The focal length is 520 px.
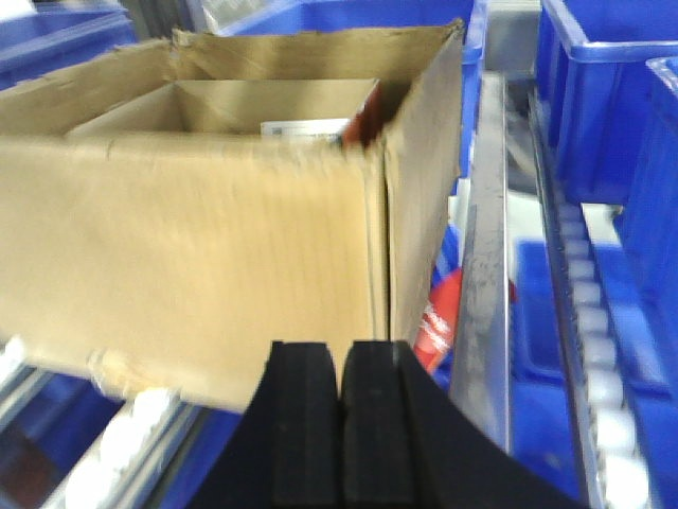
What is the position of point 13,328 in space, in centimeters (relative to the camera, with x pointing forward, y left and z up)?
(37.7, 23.2, -6.5)

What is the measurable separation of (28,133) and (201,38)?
208 millimetres

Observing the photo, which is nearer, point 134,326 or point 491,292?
point 134,326

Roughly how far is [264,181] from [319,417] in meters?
0.169

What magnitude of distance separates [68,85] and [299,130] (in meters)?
0.184

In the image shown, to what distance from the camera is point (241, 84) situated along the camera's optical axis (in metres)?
0.493

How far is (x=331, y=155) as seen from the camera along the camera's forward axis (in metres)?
0.225

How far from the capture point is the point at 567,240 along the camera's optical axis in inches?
20.61

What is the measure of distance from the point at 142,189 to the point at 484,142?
51.4 cm

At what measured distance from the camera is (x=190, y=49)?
0.523 m

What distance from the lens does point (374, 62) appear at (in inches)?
18.49

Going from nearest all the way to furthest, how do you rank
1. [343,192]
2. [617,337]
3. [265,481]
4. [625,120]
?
1. [265,481]
2. [343,192]
3. [617,337]
4. [625,120]

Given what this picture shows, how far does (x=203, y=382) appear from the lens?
1.116ft

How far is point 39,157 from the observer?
0.929ft

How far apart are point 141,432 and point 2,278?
0.137 m

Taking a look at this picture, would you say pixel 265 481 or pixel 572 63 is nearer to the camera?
pixel 265 481

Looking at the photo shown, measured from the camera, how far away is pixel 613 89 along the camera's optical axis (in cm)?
51.6

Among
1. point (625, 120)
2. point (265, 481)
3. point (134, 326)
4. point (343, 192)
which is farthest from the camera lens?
point (625, 120)

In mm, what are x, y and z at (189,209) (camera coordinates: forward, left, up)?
(267, 76, 15)

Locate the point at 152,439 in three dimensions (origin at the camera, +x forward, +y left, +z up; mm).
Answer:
(367, 130, -141)

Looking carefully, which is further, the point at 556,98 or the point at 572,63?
the point at 556,98

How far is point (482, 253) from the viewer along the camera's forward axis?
48.5 cm

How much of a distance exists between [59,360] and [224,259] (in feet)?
0.632
